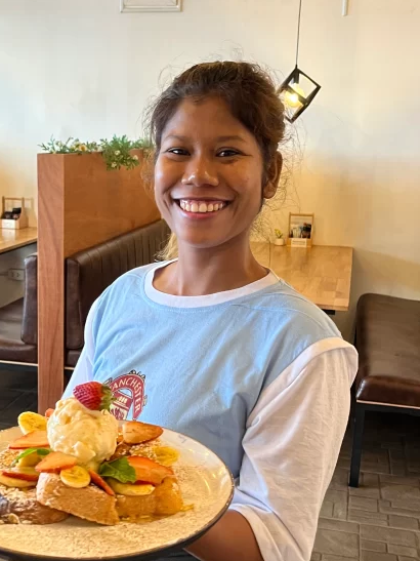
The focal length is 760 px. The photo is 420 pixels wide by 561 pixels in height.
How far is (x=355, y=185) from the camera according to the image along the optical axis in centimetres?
592

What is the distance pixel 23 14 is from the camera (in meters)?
6.12

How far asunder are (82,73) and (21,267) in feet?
5.50

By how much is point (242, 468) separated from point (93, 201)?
137 inches

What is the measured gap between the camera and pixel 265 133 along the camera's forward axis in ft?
4.18

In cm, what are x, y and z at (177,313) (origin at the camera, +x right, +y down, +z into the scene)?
(-5, 5, 125)

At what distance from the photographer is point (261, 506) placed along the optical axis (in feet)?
3.57

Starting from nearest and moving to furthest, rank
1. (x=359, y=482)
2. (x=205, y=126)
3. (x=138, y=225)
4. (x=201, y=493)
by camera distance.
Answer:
(x=201, y=493) < (x=205, y=126) < (x=359, y=482) < (x=138, y=225)

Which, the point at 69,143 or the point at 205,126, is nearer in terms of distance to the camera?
the point at 205,126

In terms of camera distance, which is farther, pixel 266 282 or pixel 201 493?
pixel 266 282

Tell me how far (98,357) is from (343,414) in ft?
1.52

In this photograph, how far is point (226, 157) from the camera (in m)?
1.22

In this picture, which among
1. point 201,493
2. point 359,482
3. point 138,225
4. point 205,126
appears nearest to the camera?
point 201,493

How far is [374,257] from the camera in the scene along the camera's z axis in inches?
236

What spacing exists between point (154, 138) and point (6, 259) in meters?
5.21

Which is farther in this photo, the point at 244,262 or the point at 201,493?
the point at 244,262

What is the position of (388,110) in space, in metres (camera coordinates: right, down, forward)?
(1.32, -1.26, 5.79)

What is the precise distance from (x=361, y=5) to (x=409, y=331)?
2.50 m

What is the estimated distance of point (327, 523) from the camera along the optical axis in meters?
3.51

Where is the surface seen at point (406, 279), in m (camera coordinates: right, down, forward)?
(1.50, -0.01, 5.97)

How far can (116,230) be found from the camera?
196 inches

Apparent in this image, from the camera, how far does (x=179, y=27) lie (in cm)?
598

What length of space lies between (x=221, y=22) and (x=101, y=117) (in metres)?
1.20
